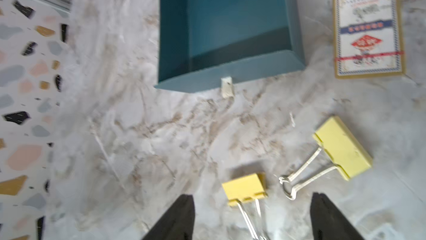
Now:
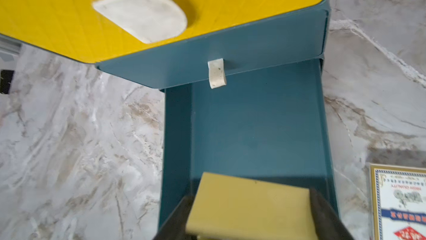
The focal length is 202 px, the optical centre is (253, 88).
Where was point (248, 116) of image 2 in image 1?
out of view
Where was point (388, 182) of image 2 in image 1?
[348, 3]
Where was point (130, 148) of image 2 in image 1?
[147, 50]
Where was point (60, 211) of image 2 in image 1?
[104, 107]
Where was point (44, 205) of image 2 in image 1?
[94, 105]
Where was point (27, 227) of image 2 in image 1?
[86, 123]
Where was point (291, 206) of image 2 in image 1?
moved
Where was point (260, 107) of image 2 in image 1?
out of view
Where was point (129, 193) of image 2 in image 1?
[148, 82]
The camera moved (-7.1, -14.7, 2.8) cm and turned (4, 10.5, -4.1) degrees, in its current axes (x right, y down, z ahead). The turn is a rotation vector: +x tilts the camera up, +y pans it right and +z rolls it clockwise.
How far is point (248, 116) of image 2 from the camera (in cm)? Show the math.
Same point in image 1: out of view, so can't triangulate
Depth ~ 27.3 cm
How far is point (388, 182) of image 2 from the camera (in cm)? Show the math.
Same point in image 1: (348, 3)
Lens distortion: small, but non-square pixels can throw off triangulation
Depth ~ 19.9 cm
